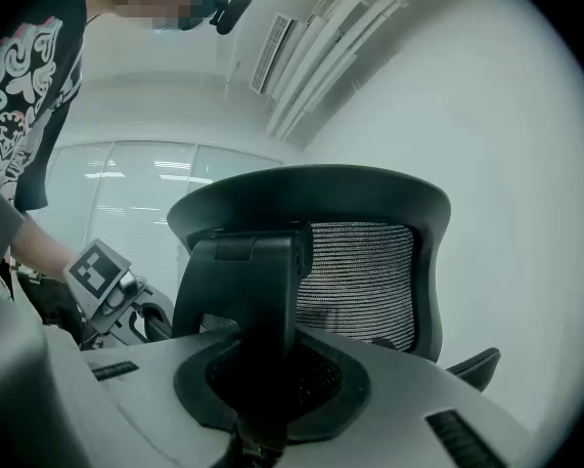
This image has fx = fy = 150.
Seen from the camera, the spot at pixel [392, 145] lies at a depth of 88.0 cm.
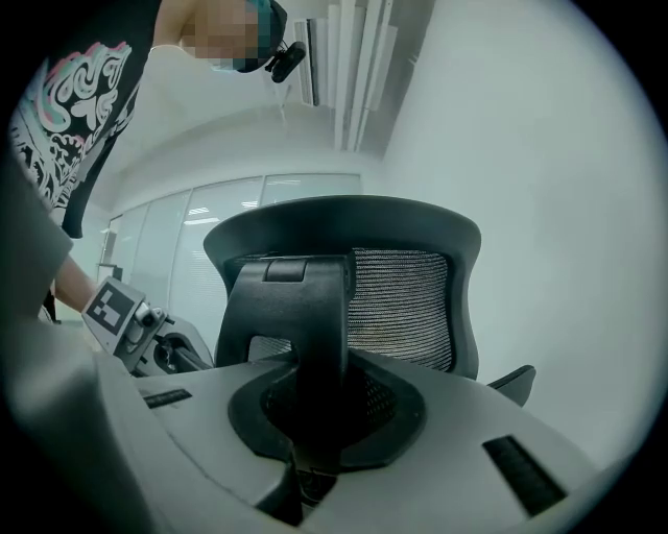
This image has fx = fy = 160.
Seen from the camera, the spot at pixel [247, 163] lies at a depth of 157.1 cm.
